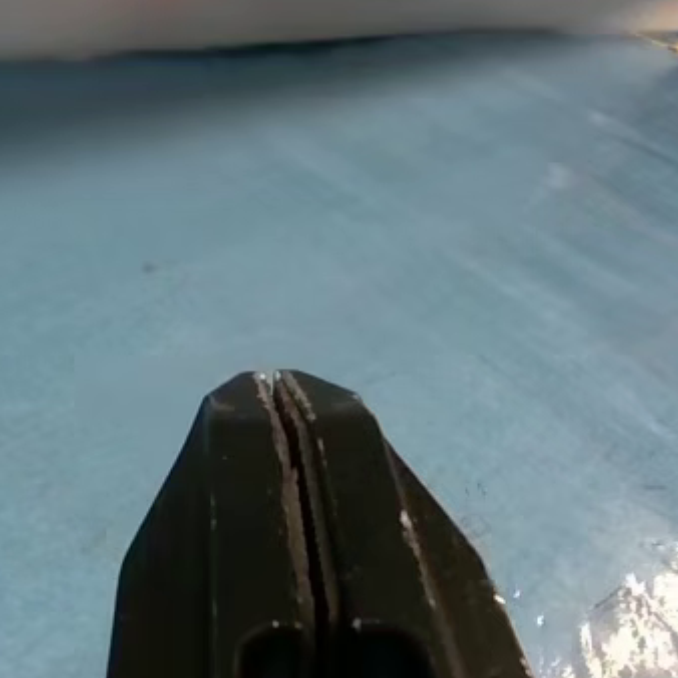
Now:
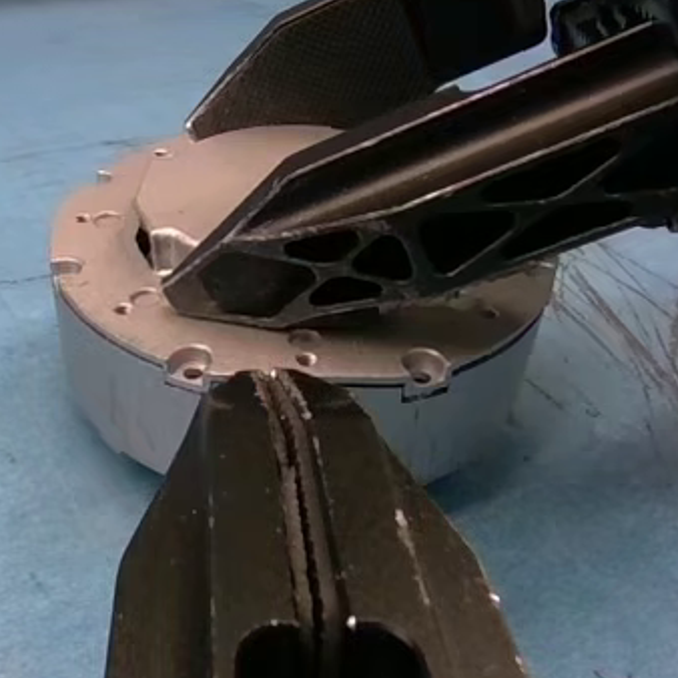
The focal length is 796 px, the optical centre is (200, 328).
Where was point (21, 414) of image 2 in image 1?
out of view
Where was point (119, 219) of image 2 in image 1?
out of view
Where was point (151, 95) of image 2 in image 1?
hidden
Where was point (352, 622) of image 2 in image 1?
on the gripper
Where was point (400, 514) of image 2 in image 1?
on the gripper
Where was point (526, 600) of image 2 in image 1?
out of view
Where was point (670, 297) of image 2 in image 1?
out of view
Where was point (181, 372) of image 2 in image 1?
out of view
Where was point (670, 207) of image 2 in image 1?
out of view
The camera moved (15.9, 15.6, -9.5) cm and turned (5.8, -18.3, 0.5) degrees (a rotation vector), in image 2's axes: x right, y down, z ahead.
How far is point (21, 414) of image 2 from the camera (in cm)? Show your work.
In image 1: out of view, so can't triangulate
Depth by eye: about 16.4 cm
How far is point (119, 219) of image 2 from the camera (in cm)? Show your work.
In image 1: out of view, so can't triangulate
Depth by eye: about 15.5 cm
